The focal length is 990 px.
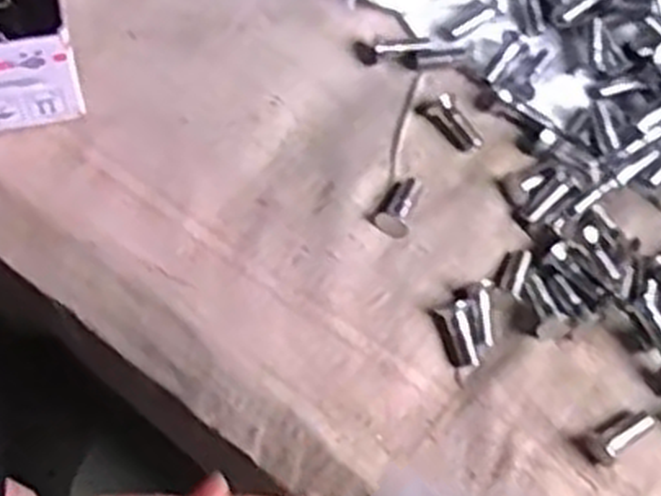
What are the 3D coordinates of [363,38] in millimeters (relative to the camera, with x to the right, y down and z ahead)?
(20, -132, 632)

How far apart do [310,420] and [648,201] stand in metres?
0.24

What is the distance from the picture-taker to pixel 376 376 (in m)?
0.53

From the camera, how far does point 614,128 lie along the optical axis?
1.961 feet

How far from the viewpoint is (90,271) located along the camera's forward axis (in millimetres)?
554

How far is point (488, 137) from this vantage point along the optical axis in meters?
0.60

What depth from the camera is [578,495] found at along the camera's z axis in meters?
0.51

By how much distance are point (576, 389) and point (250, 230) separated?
200 millimetres

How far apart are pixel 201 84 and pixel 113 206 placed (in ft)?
0.31

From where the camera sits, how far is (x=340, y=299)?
0.55 meters

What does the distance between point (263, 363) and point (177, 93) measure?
17.9 cm

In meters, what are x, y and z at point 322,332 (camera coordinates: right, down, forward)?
(-0.005, 0.046, 0.541)

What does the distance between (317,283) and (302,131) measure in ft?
0.34

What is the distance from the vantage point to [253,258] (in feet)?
1.85

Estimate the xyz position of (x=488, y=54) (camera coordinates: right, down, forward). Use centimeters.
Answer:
(9.7, -11.9, 61.9)

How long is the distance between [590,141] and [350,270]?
6.49 inches

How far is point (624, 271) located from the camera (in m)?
0.56

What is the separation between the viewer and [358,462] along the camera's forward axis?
51.1 centimetres
